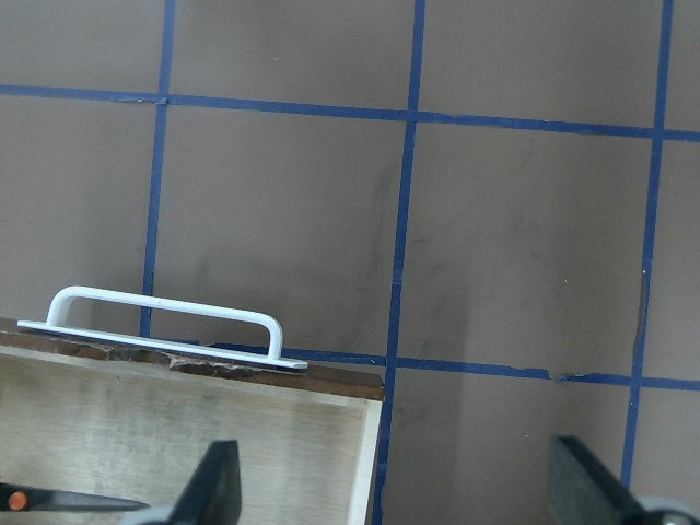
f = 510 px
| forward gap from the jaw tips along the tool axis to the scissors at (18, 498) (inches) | 5.0 |
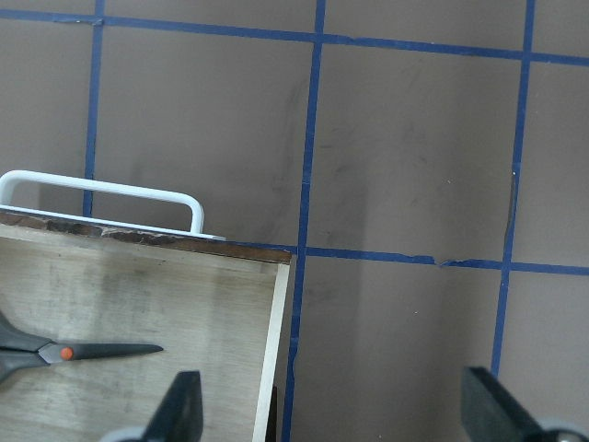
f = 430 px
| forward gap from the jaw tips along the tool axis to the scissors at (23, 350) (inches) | 7.2 |
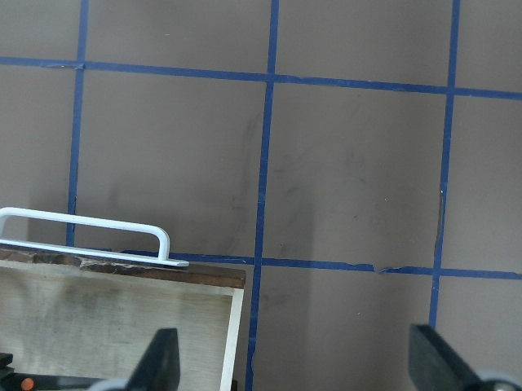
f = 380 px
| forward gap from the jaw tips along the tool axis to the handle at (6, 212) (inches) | 7.6 |
